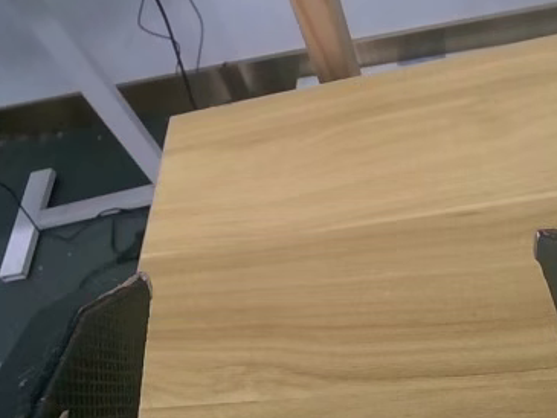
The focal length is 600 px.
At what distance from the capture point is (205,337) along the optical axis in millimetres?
267

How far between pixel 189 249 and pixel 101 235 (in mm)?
1011

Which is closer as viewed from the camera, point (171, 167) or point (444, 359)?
point (444, 359)

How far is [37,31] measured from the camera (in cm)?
91.3

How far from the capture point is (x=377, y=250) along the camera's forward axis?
0.266m

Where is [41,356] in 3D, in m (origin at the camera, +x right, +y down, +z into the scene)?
(-0.029, 0.018, 0.072)

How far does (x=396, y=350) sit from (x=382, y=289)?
0.096 ft

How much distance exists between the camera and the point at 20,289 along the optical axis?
4.060 feet

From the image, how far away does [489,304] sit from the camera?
23.4 cm

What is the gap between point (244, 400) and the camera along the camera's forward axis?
0.242 metres

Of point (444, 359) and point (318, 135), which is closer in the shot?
point (444, 359)

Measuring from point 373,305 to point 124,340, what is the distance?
17.4cm

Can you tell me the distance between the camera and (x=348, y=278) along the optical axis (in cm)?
26.2

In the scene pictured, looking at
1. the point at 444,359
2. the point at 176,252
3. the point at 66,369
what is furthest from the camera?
the point at 176,252

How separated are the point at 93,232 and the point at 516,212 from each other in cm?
112.8

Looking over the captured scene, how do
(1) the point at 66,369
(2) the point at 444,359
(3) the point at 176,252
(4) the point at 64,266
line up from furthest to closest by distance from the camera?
(4) the point at 64,266
(3) the point at 176,252
(2) the point at 444,359
(1) the point at 66,369

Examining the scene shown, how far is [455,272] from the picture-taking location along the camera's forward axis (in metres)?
0.248

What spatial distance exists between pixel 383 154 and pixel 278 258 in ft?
0.247

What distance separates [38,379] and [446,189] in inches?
9.20

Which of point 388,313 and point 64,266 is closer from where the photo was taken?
point 388,313

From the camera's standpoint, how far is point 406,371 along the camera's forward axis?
227 millimetres

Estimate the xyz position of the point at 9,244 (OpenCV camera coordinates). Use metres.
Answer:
(-0.577, 0.078, 1.301)

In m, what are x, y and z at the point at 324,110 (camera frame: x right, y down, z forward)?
(0.026, -0.054, 0.334)
